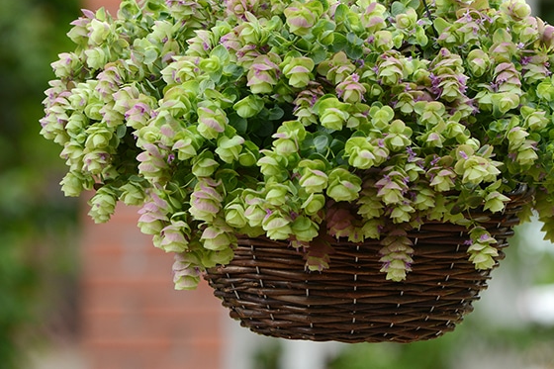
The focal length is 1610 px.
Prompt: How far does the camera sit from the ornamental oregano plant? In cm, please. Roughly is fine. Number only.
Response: 156

